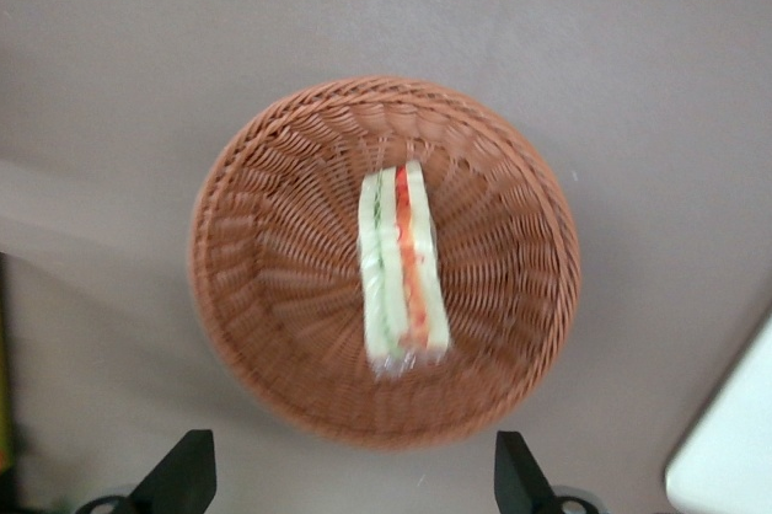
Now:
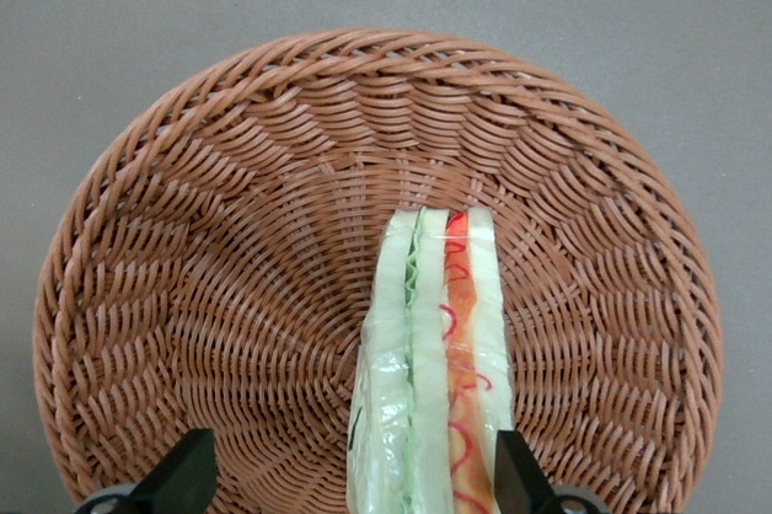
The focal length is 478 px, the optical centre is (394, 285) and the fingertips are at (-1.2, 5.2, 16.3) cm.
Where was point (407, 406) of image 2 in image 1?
[381, 278]
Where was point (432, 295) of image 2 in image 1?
[389, 219]
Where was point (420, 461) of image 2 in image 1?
[391, 300]
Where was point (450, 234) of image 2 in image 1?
[398, 181]
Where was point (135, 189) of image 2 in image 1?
[235, 177]
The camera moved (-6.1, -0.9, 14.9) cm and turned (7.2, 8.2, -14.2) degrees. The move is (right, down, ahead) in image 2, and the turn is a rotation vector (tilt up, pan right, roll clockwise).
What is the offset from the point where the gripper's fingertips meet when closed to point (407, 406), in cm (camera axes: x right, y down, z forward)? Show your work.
Match in image 1: (381, 278)
Lens distortion: small
With the camera's turn undone = (381, 278) rotated by (-7.2, -8.2, 14.2) degrees = (307, 326)
Parallax in x = 307 - 407 = -100 px
Pixels from centre = 307 - 394 = -87 px
Depth = (focal length · move right - pixels from centre · move ahead) / parallax = (478 · (-6.1) - (-87) · 14.9) / (-100) = (-2915.8 - (-1296.3)) / (-100) = -1619.5 / (-100) = 16.2 cm
Right of the camera = (x - centre x) · depth / focal length = (407 - 394) · 16.2 / 478 = 0.4 cm
Down from the camera = (y - centre y) · depth / focal length = (406 - 285) · 16.2 / 478 = 4.1 cm
From the fingertips = (right, down, depth) - fingertips = (0.4, 4.1, 16.2) - (-1.2, 5.2, 16.3) = (1.6, -1.1, -0.1) cm
Between the fingers? maybe
